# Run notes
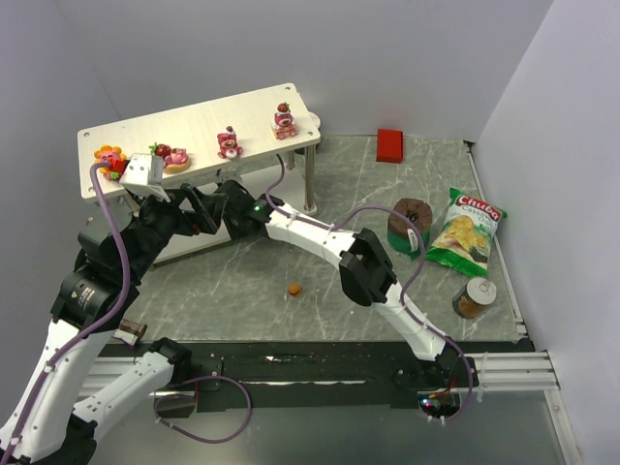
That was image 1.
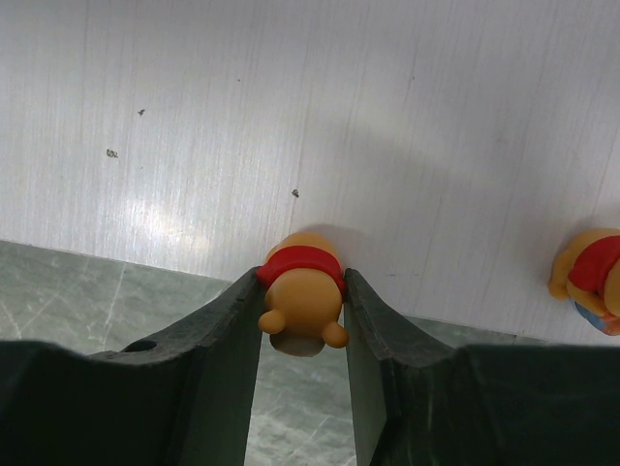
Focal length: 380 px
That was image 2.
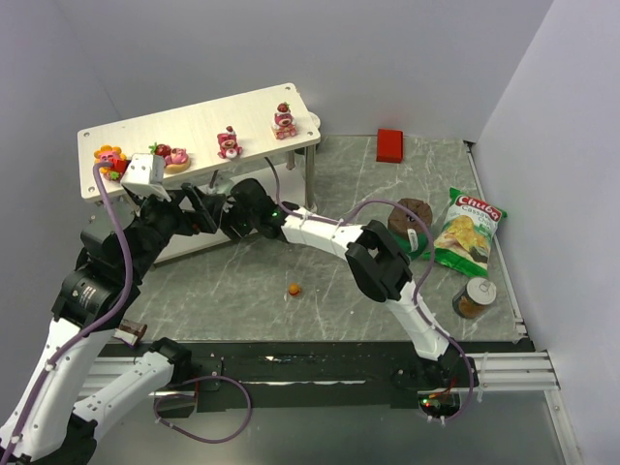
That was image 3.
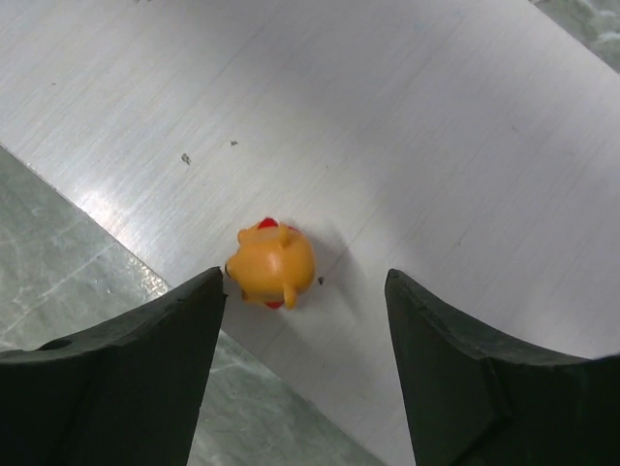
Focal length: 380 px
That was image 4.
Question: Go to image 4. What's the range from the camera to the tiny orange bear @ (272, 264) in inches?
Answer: 5.0

